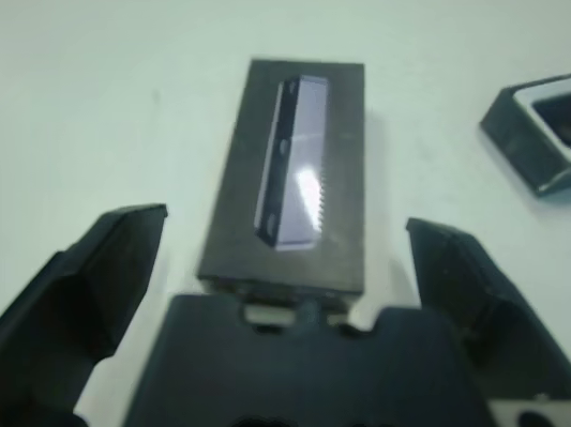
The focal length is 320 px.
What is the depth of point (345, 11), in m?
0.20
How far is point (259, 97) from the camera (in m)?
0.13
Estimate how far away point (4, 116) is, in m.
0.16
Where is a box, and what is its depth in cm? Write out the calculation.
Pixel: (286, 230)
Edges: (224, 173), (364, 189)
Apparent span = √((364 − 224)² + (189 − 173)²) = 141 px
True span ≈ 5.0 cm
Distance = focal length × true span / apparent span = 320 × 5.0 / 141 = 11.3 cm
